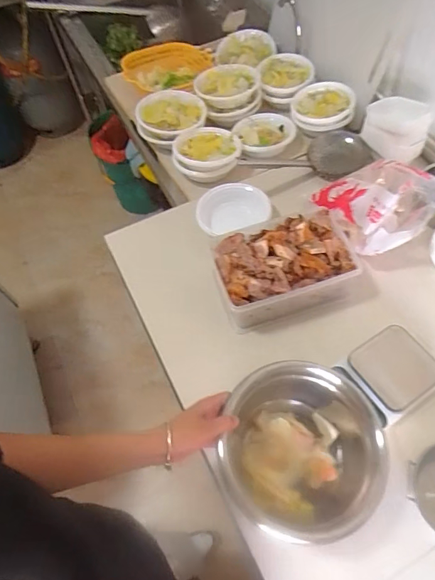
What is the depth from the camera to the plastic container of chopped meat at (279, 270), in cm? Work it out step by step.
Edge pixels: (221, 295), (352, 250)
Physical size across the line of sight ≈ 26.2 cm
Size in pixels = √((352 − 221)² + (295 − 250)²) = 139 px
Focal length ≈ 400 px
Distance from the camera = focal length × physical size / size in pixels = 400 × 26.2 / 139 = 75.4 cm
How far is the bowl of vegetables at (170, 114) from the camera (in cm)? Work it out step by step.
Edge pixels: (134, 113), (206, 113)
Physical size across the line of sight ≈ 18.1 cm
Size in pixels = 206 − 134 = 72 px
Distance from the camera = focal length × physical size / size in pixels = 400 × 18.1 / 72 = 100.6 cm
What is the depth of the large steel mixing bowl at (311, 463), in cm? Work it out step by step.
Edge pixels: (300, 361), (300, 543)
Physical size across the line of sight ≈ 25.5 cm
Size in pixels = 543 − 361 = 182 px
Distance from the camera = focal length × physical size / size in pixels = 400 × 25.5 / 182 = 56.0 cm
